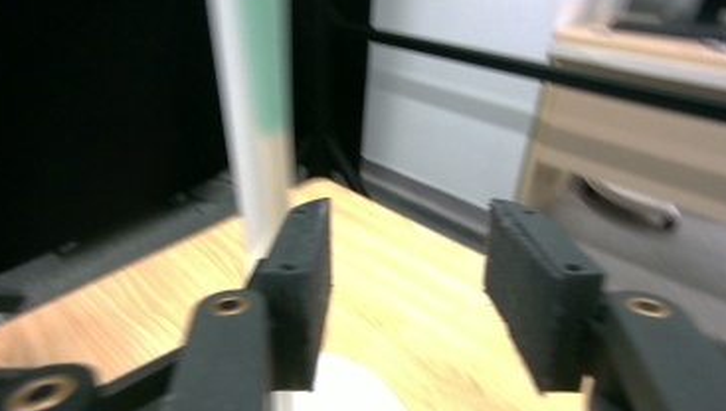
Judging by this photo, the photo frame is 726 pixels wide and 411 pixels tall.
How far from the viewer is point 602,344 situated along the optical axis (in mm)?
67

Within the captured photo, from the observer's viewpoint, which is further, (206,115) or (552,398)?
(206,115)

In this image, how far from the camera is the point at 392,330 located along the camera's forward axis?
0.468 m

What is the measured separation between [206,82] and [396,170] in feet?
2.754

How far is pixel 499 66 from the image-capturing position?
1.089m

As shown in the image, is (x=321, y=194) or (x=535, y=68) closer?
(x=321, y=194)

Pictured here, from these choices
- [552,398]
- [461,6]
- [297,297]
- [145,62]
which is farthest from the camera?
[461,6]

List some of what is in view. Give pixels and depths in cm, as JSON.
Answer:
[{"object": "blurred green handle", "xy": [260, 68], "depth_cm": 16.3}]

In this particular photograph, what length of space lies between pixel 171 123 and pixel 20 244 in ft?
1.854

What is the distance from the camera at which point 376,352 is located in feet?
1.450

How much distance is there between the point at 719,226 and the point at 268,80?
2194 mm

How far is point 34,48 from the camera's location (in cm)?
111.1

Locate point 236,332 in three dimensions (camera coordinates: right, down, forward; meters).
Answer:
(-0.018, 0.018, 0.061)

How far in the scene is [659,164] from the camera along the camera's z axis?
4.106ft

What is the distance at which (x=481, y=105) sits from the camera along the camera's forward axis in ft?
4.967

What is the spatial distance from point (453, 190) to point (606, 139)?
0.593 metres

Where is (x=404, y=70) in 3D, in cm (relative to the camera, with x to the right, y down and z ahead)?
(16.3, -52.7, 166.9)

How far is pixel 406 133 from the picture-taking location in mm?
1781
